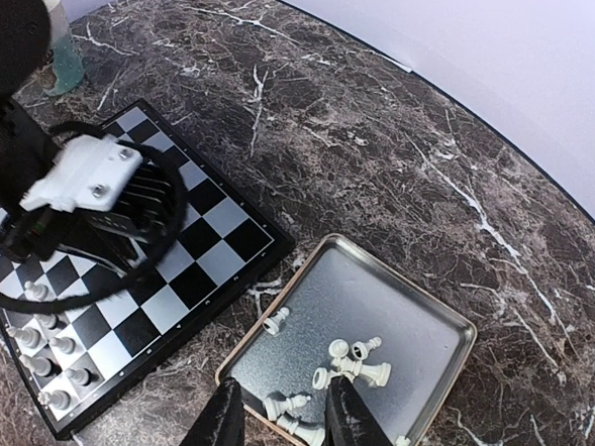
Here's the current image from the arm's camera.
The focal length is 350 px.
**Depth estimate for the spot at (x=208, y=319), please. Roughly is fine. Write numbers in words.**
Two hundred seventy-four millimetres.

**Can you tell how far the spot at (x=404, y=15) is from the camera? Roughly is fine. Write numbers in words.**
Four hundred thirty-six millimetres.

**Could you figure out which of the spot at (x=374, y=227) and the spot at (x=376, y=439) is farther away?**
The spot at (x=374, y=227).

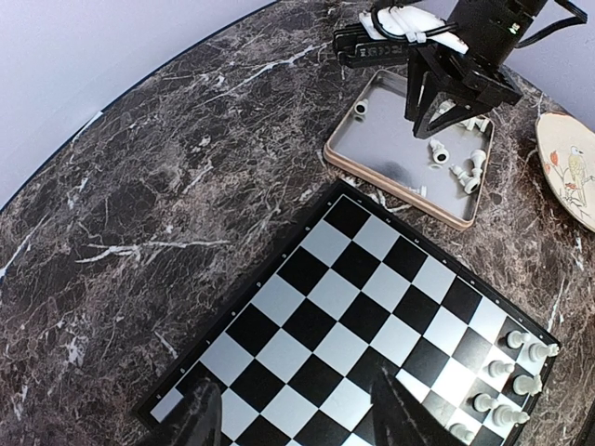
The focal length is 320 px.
**Depth estimate for the spot at (x=30, y=165), please. Roughly is fine. Write numbers in words.**
Three hundred forty-six millimetres.

**Can you tell how far the spot at (x=286, y=11) is from the camera? Roughly is fine. Write numbers in words.**
Four hundred sixty-five millimetres.

**Could you figure out which of the spot at (x=479, y=389) and the spot at (x=96, y=156) is farther away?**
The spot at (x=96, y=156).

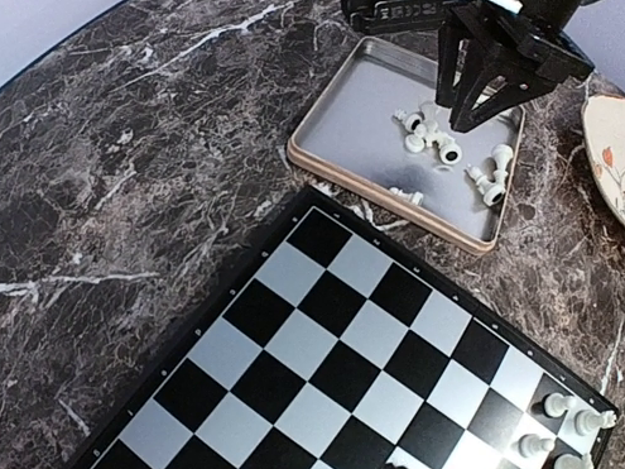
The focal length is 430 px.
**Depth estimate for the spot at (x=229, y=80), please. Roughly is fine. Write numbers in words.**
Three hundred sixty millimetres.

**Can you tell how far the spot at (x=528, y=440) is from the camera? Roughly is fine. Write numbers in words.**
Two hundred twenty-five millimetres.

**Could you figure out which of the spot at (x=606, y=250) and the spot at (x=177, y=359) is farther away?**
The spot at (x=606, y=250).

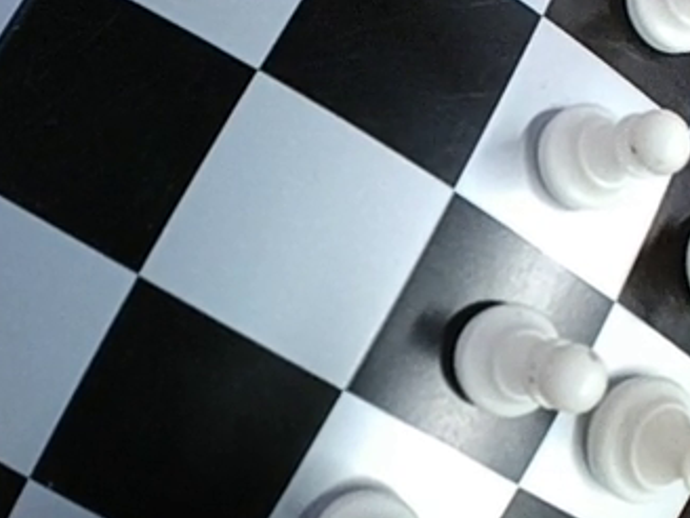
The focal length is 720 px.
**Depth estimate for the spot at (x=503, y=135), please. Roughly is fine. Write numbers in words.**
One hundred two millimetres.

**Can you tell how far the spot at (x=108, y=417) is from the camera? Roughly is fine. Write numbers in words.**
Eighty-nine millimetres.

